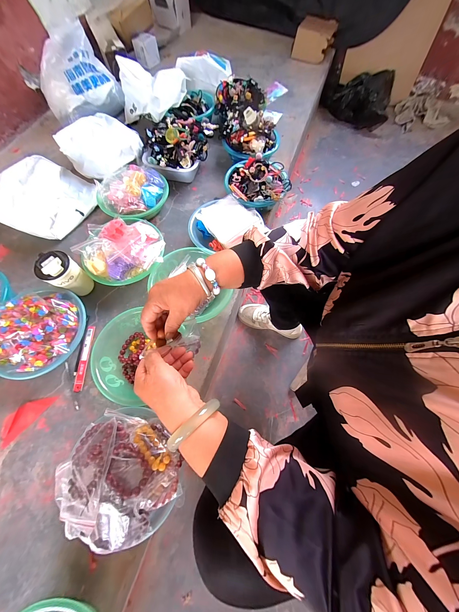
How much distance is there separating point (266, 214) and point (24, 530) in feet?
3.476

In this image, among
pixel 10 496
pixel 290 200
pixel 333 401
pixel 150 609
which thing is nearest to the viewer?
pixel 333 401

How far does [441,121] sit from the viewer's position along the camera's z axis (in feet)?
4.352

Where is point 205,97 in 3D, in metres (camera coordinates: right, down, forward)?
(-0.109, -0.935, 0.955)

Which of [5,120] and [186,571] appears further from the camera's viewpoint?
[5,120]

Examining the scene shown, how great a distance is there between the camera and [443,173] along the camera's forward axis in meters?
0.178

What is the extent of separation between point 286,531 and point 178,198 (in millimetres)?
924

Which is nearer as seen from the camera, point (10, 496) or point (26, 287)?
point (10, 496)

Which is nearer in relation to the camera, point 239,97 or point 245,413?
point 245,413

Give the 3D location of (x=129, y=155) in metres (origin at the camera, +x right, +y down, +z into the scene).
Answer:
(-0.376, -0.569, 0.804)

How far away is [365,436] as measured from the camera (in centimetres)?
21.8

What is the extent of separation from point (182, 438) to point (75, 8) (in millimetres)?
1968

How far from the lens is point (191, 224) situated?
693 millimetres

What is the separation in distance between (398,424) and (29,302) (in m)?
0.758

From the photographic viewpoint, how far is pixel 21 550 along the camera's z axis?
0.448 m

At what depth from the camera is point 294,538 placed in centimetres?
19.9

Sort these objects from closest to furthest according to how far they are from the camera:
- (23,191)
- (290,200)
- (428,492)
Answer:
1. (428,492)
2. (23,191)
3. (290,200)

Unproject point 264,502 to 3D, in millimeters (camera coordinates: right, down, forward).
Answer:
(35, 197, 213)

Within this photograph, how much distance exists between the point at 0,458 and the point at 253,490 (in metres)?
0.664

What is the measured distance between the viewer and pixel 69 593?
1.385 feet

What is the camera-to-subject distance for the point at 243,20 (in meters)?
1.432

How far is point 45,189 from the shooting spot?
761 millimetres

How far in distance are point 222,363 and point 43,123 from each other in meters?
1.448
